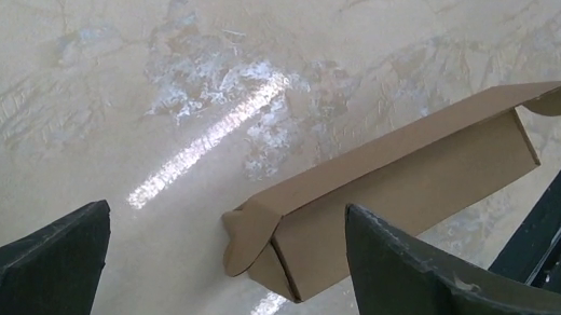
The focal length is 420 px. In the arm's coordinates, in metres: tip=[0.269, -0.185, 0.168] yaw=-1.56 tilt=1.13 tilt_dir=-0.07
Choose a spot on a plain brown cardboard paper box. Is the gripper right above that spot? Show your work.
Plain brown cardboard paper box: at (437, 165)
Where the gripper would land: (199, 237)
Error right in the image ~ 0.129 m
Error up in the image ~ 0.036 m
Image right, in the arm's axes = (cos(yaw), sin(yaw)) = (cos(-1.56), sin(-1.56)) = (0.011, -1.000)
Image up, in the arm's axes = (-sin(yaw), cos(yaw)) = (1.000, 0.011)
Move = error right * image right + error up * image up = 0.129 * (0.011, -1.000) + 0.036 * (1.000, 0.011) = (0.037, -0.129) m
Goal = tip + move = (0.269, -0.185) + (0.037, -0.129) = (0.306, -0.314) m
Length of the move = sqrt(0.037**2 + (-0.129)**2) = 0.134 m
Lined up (within 0.02 m)? 0.134 >= 0.02, so no
